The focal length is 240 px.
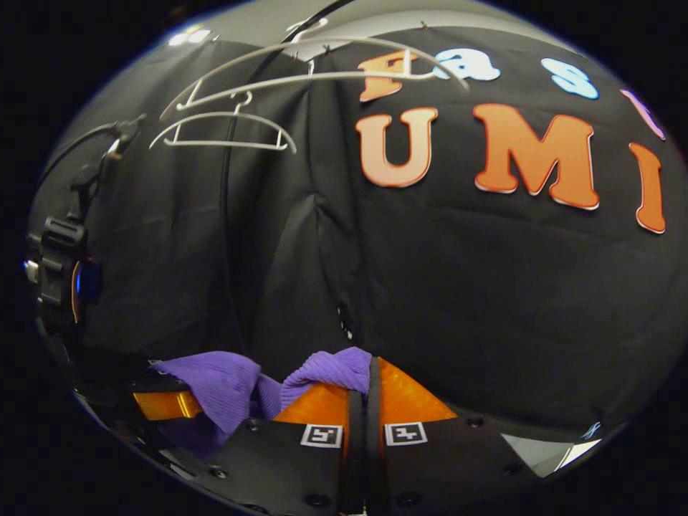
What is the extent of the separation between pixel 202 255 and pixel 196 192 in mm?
262

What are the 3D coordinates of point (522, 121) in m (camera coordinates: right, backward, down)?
(0.491, -0.390, -0.451)

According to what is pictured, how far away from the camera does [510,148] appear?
448 mm

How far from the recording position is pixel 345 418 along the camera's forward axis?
0.257 feet

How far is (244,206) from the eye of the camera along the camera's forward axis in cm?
76.5

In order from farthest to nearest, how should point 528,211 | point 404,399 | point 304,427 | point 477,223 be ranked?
1. point 477,223
2. point 528,211
3. point 404,399
4. point 304,427

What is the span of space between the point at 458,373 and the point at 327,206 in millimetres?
927

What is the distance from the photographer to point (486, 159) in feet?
1.671

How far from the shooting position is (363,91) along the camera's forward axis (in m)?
0.715

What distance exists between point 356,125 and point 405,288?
2.454ft

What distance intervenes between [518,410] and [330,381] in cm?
97.5

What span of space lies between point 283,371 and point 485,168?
47.13 inches

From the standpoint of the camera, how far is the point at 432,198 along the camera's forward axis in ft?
2.162

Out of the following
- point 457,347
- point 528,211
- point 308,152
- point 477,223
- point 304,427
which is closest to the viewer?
point 304,427

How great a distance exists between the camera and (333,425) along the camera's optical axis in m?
0.073

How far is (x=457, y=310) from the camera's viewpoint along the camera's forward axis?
0.666m

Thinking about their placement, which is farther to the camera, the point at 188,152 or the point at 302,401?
the point at 188,152

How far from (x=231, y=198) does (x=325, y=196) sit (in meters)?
0.395

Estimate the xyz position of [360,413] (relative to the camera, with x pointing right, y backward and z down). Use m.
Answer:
(0.006, -0.081, 0.079)

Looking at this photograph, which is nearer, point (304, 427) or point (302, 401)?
point (304, 427)

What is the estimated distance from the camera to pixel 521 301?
1.684 ft

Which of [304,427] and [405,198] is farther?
[405,198]

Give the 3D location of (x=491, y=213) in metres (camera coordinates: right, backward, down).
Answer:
(0.414, -0.541, -0.147)
